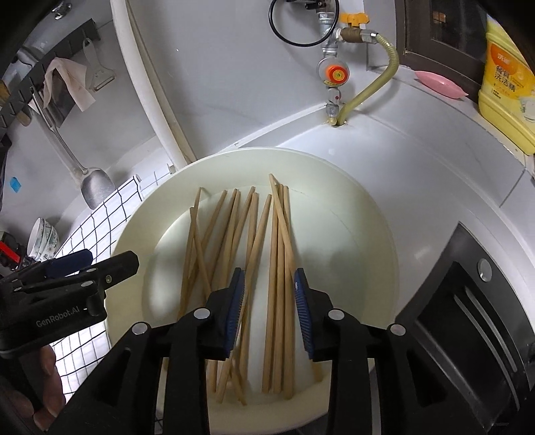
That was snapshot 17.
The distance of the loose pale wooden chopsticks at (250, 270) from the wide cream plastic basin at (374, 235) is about 127 mm.
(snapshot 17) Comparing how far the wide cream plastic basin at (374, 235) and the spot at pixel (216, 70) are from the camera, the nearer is the wide cream plastic basin at (374, 235).
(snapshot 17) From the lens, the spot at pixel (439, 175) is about 250 mm away.
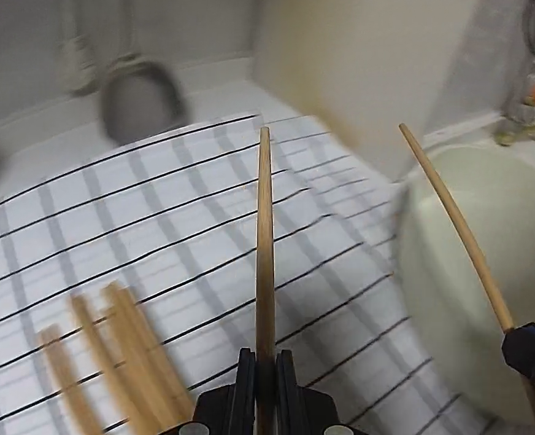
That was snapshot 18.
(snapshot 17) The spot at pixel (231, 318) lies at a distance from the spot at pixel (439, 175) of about 371 mm.
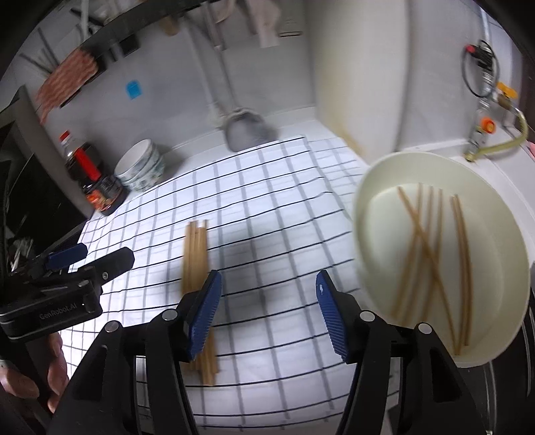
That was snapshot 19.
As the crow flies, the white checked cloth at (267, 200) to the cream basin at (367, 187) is 160 mm.
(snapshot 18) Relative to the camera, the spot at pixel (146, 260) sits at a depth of 295 mm.
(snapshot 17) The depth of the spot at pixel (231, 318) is 82 mm.
